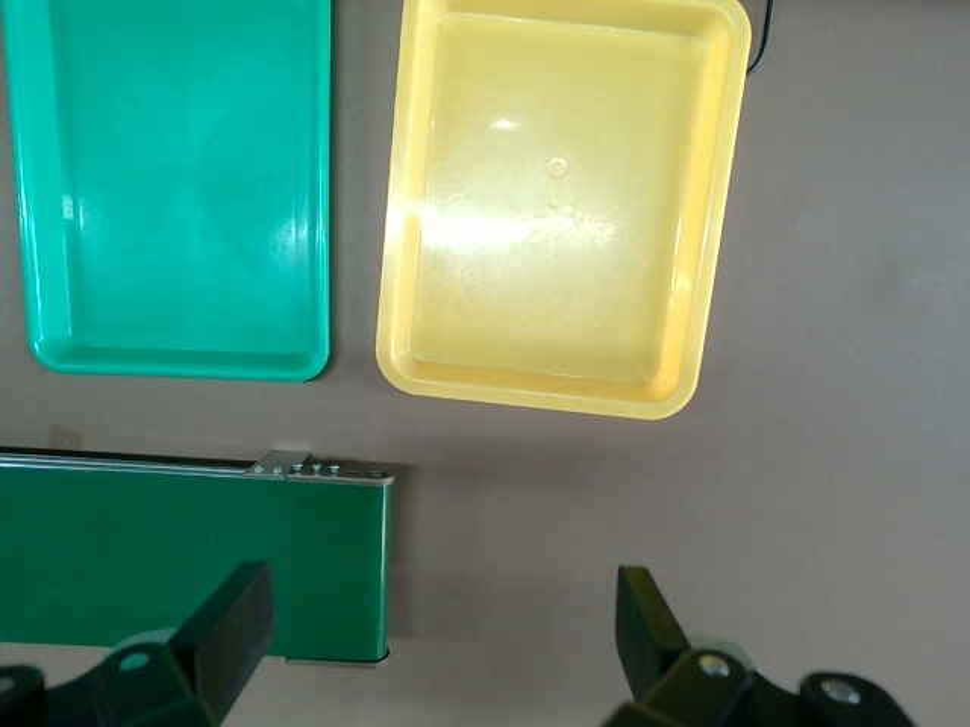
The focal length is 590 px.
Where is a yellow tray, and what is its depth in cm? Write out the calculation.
Pixel: (564, 150)
Opposite edges: (390, 183), (722, 212)
Size in the image = √((722 − 390)² + (212 − 183)²) = 333 px
Actual size ≈ 26.2 cm
Distance = focal length × actual size / size in the image = 590 × 26.2 / 333 = 46.4 cm
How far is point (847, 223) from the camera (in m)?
0.486
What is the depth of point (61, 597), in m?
0.468
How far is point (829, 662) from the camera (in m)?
0.545
